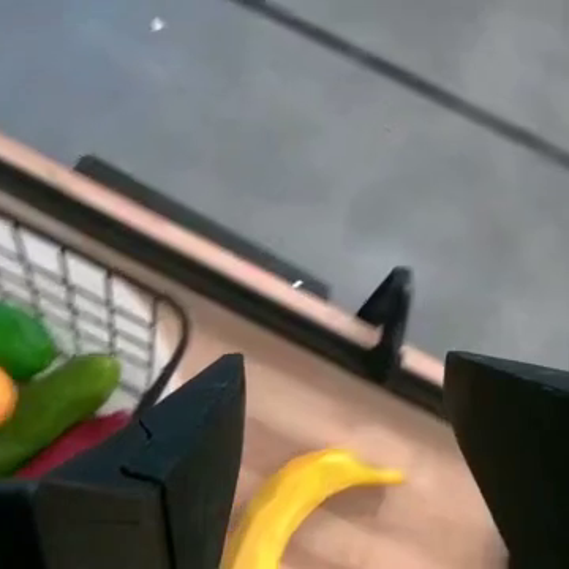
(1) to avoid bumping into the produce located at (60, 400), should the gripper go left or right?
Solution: right
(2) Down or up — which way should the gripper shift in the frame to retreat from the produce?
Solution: up
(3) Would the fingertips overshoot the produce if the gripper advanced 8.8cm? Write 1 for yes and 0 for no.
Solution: 0
